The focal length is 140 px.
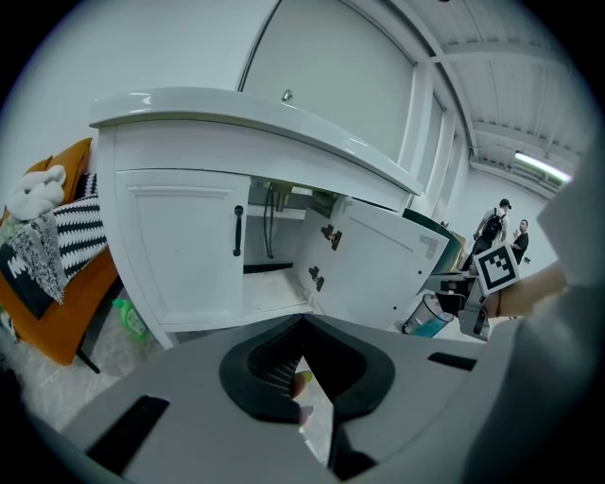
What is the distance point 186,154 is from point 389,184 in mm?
599

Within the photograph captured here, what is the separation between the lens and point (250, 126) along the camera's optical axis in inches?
8.44

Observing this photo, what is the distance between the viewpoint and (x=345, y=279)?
1.348 feet

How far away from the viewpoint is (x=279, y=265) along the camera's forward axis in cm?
94.9

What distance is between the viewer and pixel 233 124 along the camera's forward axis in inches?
8.03

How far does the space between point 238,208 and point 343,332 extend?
11.79 inches

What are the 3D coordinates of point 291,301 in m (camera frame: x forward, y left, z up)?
(0.572, 0.044, -0.242)

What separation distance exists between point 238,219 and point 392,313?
405mm

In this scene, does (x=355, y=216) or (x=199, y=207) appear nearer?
(x=199, y=207)

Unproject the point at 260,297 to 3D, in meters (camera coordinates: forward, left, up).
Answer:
(0.549, 0.170, -0.220)

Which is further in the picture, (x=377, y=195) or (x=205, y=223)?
(x=377, y=195)

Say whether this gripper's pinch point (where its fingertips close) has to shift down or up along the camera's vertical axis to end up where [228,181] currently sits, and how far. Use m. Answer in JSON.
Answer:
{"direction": "up", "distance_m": 0.180}

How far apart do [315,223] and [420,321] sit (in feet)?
3.03

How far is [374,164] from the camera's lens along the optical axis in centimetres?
33.5

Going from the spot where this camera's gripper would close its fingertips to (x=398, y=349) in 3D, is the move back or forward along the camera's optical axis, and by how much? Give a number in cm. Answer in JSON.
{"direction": "back", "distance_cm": 6.2}

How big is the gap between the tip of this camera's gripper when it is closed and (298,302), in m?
0.50

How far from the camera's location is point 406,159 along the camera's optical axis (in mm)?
1193

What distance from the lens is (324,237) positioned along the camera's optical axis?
1.673 feet

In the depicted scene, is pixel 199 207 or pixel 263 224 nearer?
pixel 199 207

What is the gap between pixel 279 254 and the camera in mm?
907

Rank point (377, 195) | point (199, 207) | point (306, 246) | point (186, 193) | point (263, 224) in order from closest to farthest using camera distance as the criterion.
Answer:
point (186, 193) → point (199, 207) → point (377, 195) → point (306, 246) → point (263, 224)

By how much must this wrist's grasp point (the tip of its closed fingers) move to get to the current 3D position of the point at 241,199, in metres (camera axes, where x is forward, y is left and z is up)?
(0.176, 0.138, 0.147)

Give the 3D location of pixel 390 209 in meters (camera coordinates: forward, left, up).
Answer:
(0.523, -0.364, 0.140)

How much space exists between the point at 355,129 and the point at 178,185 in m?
1.28

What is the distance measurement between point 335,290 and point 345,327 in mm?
395

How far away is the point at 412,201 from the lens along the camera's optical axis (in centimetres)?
197.0

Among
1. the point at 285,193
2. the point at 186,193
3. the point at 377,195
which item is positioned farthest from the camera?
the point at 285,193
